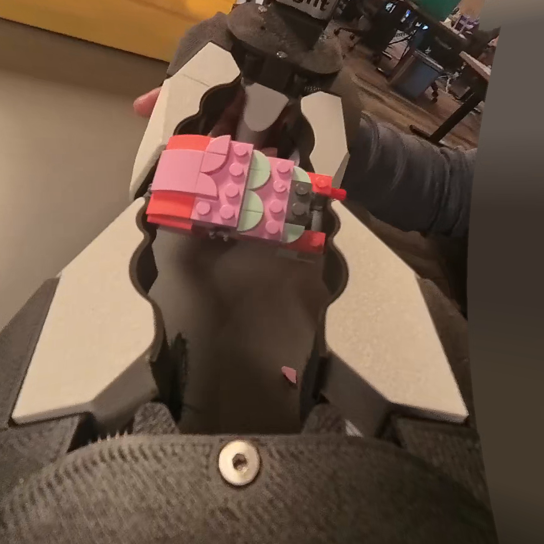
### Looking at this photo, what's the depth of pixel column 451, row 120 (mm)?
Around 2965 mm.

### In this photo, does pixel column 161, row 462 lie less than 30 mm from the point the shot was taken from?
no

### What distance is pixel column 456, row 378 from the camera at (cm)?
It's 7.3 cm away.

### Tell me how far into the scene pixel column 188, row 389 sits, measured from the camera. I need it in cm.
Pixel column 188, row 389 sits about 16.8 cm away.

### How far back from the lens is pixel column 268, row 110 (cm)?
Pixel column 268, row 110 sits about 20.0 cm away.

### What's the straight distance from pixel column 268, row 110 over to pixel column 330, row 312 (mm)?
It comes to 161 mm.

